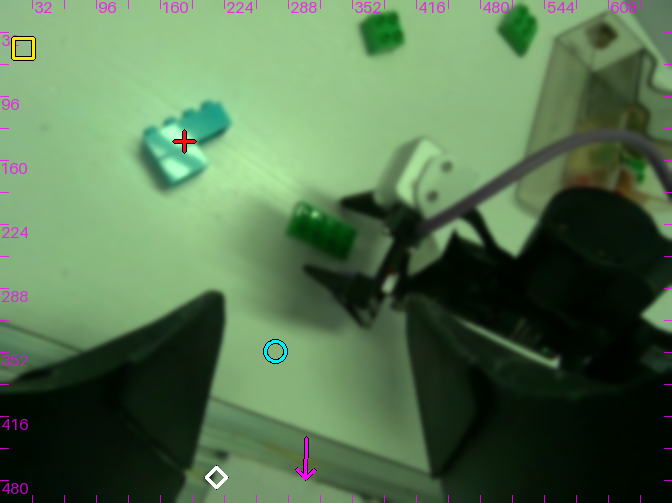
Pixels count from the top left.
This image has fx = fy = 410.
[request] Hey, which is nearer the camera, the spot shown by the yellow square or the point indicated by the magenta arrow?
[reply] The spot shown by the yellow square.
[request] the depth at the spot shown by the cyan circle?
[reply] 37.2 centimetres.
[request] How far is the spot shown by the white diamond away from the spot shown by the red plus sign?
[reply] 27.8 centimetres.
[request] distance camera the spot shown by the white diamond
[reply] 34.7 centimetres.
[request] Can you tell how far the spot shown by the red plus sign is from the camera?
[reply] 30.4 centimetres.
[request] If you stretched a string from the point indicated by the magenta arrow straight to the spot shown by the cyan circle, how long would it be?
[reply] 12.7 centimetres.
